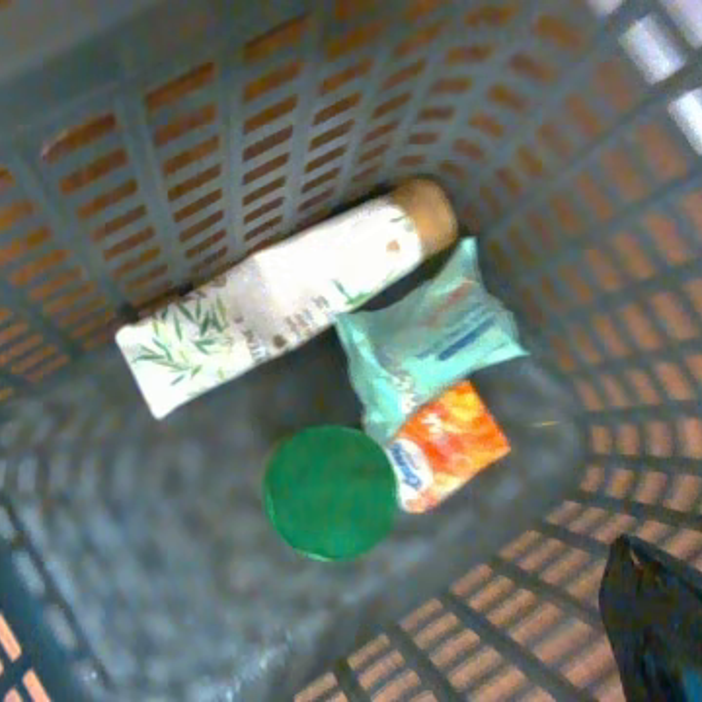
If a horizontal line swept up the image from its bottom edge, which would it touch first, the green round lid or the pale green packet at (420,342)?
The green round lid.
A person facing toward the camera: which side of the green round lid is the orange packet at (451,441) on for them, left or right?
Left.
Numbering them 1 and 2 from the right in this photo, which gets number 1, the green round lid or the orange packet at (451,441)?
The orange packet.
